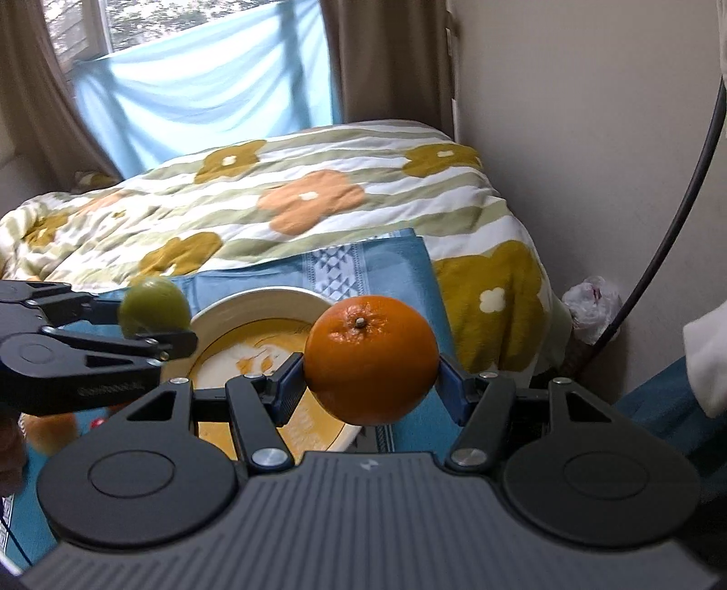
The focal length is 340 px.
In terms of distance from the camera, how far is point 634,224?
0.520m

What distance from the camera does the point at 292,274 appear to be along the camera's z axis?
0.385 meters

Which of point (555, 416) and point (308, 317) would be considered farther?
point (308, 317)

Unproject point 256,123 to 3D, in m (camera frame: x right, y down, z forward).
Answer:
(-0.525, -0.739, 1.416)

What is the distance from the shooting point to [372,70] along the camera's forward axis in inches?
46.79

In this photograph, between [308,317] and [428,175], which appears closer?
[308,317]

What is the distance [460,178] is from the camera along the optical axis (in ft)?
2.640

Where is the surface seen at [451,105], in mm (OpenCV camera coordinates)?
(351, -730, 1259)

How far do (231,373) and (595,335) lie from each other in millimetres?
692

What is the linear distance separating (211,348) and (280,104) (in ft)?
4.641

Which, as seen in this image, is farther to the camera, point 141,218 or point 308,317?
point 141,218

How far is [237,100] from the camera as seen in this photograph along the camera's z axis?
132.5 centimetres

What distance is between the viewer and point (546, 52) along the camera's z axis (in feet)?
2.021

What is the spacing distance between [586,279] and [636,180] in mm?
273

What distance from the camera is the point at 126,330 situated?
0.182 m

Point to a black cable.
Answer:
(673,227)

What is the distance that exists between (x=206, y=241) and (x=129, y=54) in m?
1.226

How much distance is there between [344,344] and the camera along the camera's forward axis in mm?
117
